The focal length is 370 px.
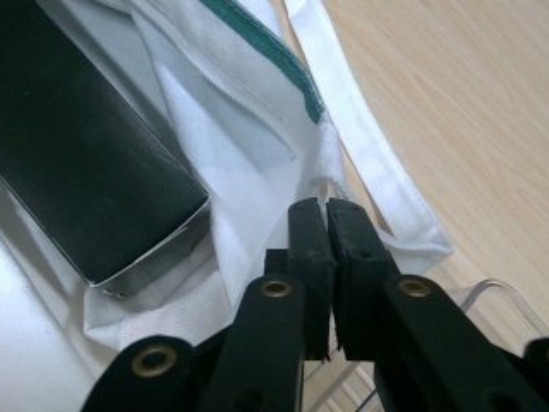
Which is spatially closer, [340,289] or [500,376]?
[500,376]

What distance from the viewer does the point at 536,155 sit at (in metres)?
0.246

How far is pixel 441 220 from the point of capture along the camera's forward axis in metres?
0.217

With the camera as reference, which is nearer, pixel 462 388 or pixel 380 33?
pixel 462 388

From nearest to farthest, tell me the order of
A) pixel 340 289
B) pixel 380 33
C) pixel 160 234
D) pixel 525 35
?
1. pixel 340 289
2. pixel 160 234
3. pixel 380 33
4. pixel 525 35

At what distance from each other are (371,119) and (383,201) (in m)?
0.052

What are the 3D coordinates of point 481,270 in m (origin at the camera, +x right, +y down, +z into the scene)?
(0.121, 0.038, 0.212)

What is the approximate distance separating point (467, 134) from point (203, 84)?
0.174 metres

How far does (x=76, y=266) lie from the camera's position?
0.399 ft

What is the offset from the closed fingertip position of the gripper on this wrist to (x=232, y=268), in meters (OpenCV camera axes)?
(-0.029, 0.016, 0.024)

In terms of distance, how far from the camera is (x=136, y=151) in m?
0.135

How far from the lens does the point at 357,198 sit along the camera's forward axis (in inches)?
8.32

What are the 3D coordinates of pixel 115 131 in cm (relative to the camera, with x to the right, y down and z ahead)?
(-5.7, -2.7, 13.6)

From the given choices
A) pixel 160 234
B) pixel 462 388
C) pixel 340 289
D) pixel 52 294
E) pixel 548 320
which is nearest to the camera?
pixel 462 388

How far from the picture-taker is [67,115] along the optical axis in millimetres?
134

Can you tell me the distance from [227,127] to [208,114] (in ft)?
0.034

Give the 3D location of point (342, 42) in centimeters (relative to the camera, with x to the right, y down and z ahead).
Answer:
(4.5, -10.8, 24.4)

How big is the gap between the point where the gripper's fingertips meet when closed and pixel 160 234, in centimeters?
5.5

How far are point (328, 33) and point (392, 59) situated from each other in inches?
1.86

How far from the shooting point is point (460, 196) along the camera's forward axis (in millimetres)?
225

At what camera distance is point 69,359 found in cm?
13.6

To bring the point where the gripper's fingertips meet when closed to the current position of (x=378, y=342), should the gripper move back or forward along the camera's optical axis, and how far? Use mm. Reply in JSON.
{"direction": "back", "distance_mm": 37}

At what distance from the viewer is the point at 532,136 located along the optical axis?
25.0 centimetres

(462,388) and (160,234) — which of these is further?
(160,234)

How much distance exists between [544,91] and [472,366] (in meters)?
0.294

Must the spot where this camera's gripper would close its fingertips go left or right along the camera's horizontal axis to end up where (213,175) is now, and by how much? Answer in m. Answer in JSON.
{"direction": "left", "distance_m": 0.039}

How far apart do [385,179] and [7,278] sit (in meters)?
0.183
